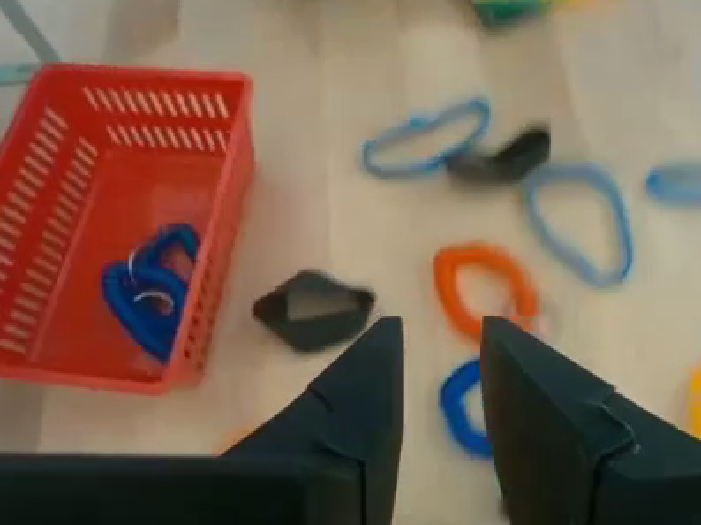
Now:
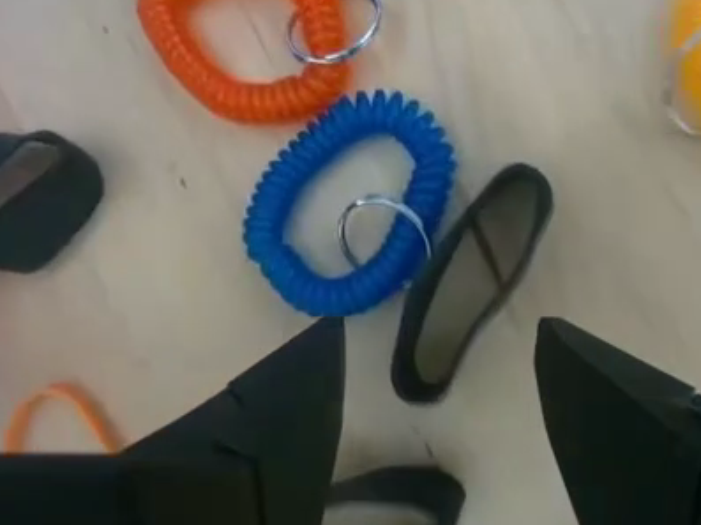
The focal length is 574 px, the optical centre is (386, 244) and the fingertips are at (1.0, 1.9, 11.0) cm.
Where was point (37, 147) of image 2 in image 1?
[336, 296]
